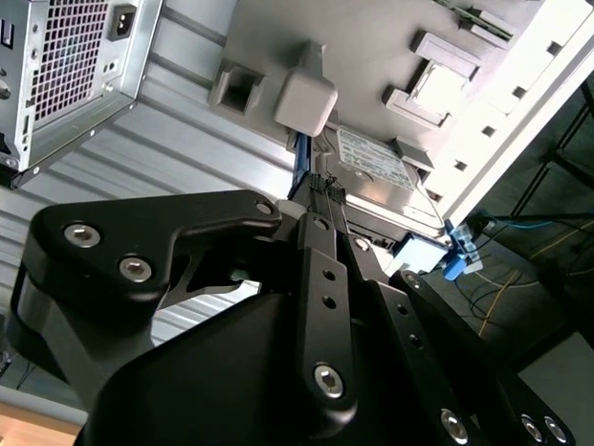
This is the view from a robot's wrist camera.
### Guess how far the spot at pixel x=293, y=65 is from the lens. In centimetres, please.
32.3 cm

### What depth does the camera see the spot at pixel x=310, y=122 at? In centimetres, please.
20.7 cm

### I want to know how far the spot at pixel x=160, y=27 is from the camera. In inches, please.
12.4 in

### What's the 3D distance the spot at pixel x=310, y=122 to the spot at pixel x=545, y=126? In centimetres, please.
123.2 cm

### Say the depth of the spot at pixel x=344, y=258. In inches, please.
4.9 in

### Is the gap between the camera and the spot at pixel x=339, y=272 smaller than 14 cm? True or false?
true

